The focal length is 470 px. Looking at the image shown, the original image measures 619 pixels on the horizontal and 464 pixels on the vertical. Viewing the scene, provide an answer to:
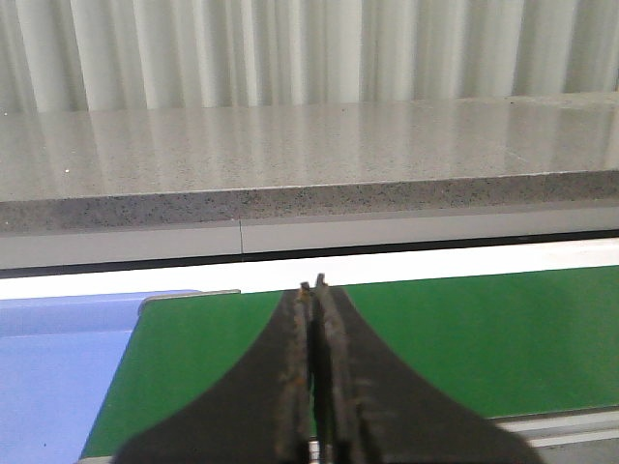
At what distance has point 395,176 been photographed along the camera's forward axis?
0.575 m

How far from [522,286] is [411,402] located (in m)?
0.355

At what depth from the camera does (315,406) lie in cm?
11.1

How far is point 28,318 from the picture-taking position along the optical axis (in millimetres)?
441

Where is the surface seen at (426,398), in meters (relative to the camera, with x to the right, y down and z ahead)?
(0.017, 0.028, 0.070)

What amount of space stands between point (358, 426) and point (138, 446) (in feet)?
0.095

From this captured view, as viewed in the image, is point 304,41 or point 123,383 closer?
point 123,383

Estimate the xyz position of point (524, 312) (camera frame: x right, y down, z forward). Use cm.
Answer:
(15.8, 7.5, 35.2)

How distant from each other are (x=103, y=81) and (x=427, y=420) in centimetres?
109.3

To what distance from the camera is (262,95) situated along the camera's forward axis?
101.8 centimetres

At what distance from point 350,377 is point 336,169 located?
1.752 ft

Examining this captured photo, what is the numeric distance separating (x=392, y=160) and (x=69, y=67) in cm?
76.9

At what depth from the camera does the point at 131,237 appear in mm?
562

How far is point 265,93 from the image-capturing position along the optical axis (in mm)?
1021

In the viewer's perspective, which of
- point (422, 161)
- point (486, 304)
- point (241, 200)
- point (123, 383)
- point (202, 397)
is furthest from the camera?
point (422, 161)

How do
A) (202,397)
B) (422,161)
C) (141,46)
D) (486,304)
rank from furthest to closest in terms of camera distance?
(141,46) → (422,161) → (486,304) → (202,397)

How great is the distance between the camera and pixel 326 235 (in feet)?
1.923

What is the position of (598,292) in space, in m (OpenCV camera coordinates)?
(0.226, 0.064, 0.375)

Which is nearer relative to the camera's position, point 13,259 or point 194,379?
point 194,379

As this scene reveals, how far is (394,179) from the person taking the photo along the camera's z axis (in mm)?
564

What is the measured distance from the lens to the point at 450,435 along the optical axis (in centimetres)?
6.1

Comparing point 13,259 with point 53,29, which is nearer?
point 13,259

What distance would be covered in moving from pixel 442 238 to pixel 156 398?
41.8 centimetres
